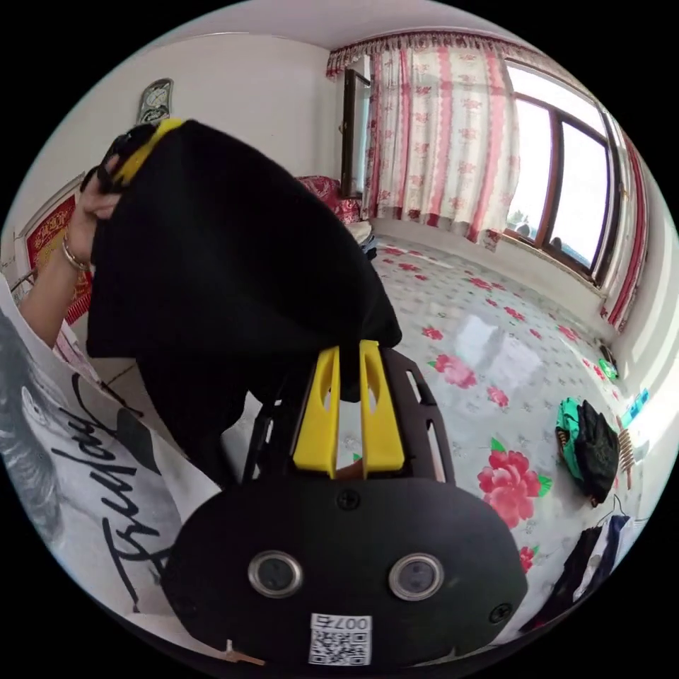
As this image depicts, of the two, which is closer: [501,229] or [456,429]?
[456,429]

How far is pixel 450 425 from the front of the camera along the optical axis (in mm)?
453

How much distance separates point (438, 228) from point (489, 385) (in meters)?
1.546

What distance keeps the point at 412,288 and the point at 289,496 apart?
1.120 m

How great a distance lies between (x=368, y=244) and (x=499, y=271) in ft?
4.054

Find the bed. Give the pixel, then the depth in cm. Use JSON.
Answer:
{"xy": [495, 333], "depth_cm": 76.4}

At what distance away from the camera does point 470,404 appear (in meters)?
0.499

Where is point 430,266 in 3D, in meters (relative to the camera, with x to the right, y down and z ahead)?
(0.677, -0.605, 1.339)

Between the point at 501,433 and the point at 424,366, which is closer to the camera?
the point at 501,433

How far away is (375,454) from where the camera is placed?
0.197 feet

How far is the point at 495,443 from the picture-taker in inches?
15.88

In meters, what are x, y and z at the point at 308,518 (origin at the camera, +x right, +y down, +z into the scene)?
(-0.008, 0.044, 0.039)

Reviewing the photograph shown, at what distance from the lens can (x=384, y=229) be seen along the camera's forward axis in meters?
1.839

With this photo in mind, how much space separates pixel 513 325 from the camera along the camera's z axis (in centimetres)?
82.5

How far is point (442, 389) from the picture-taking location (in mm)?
542

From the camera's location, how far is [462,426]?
0.450 meters

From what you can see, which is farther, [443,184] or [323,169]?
[323,169]

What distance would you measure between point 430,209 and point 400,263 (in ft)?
2.325
